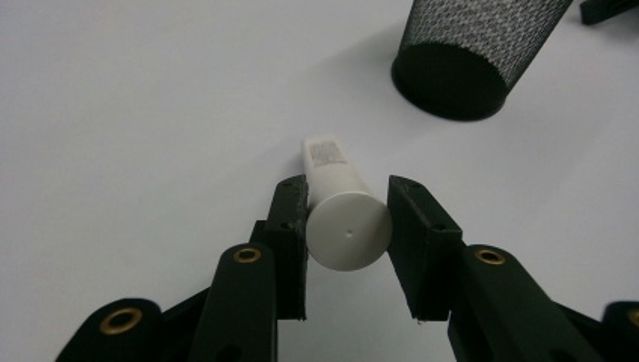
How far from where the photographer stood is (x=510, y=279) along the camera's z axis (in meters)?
0.063

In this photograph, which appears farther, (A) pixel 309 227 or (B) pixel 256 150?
(B) pixel 256 150

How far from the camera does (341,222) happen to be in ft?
0.313

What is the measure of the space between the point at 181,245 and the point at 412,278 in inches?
4.56

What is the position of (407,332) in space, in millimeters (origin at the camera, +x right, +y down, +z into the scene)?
(38, 65, 140)

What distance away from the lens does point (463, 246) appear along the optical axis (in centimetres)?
7.5

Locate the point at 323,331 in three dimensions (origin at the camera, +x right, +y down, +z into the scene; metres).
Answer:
(0.002, 0.064, 0.139)

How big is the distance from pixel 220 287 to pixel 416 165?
0.156 m

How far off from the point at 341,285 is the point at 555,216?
0.127 meters

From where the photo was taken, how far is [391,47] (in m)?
0.262

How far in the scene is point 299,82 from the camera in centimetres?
22.9

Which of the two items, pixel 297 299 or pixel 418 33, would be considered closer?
pixel 297 299

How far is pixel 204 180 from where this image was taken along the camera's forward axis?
17.7 centimetres

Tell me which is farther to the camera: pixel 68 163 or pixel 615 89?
pixel 615 89

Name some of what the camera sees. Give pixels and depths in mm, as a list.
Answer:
- white tube (342,214): 95 mm

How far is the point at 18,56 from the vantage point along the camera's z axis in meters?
0.226

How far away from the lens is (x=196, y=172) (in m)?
0.180

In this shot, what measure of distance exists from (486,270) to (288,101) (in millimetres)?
176
